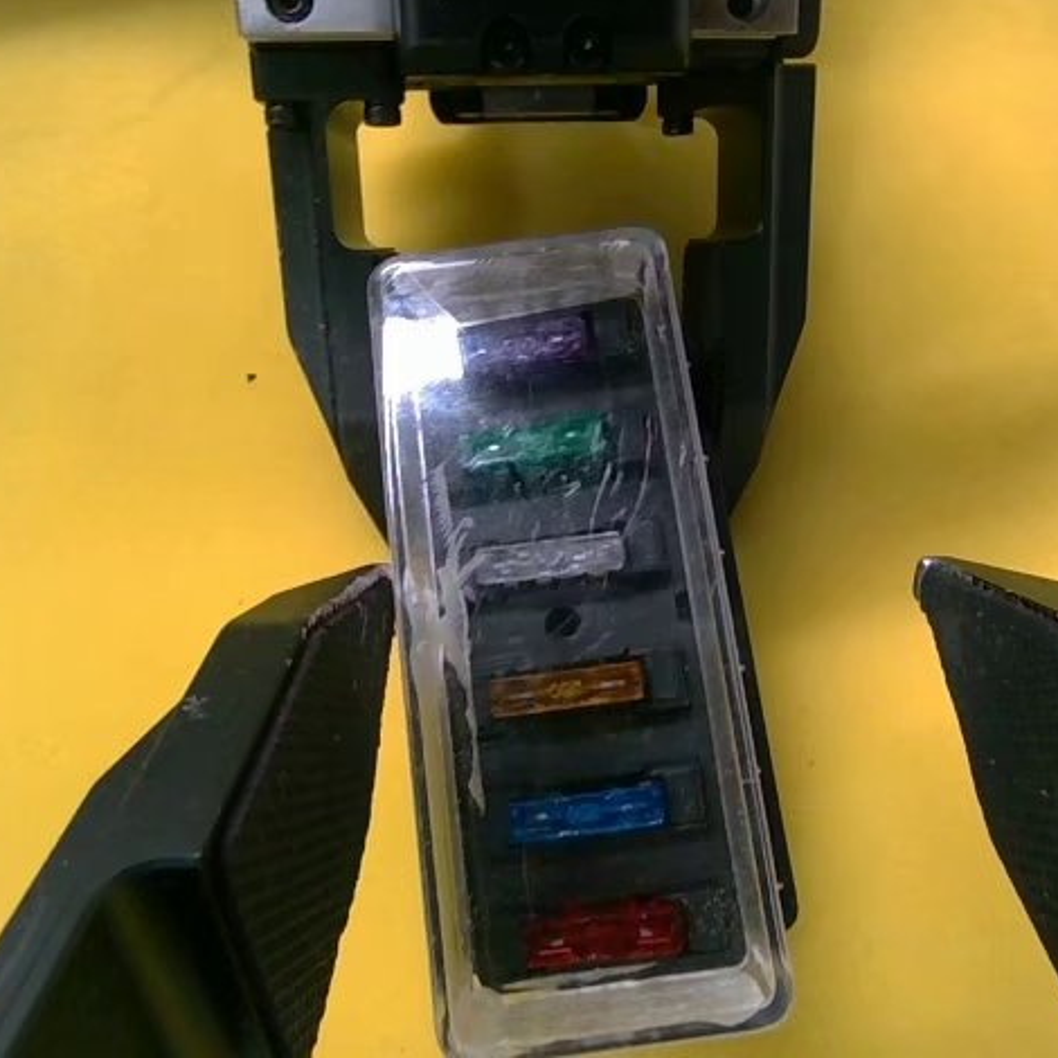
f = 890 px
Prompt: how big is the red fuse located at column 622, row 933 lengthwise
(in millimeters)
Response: Probably 20 millimeters.

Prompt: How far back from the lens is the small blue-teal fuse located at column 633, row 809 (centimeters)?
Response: Approximately 10.9 centimeters.

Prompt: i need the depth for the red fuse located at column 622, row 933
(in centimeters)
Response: Estimated at 10.7 centimeters.

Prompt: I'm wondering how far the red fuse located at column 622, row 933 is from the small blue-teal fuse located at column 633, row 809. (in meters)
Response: It's about 0.015 meters.

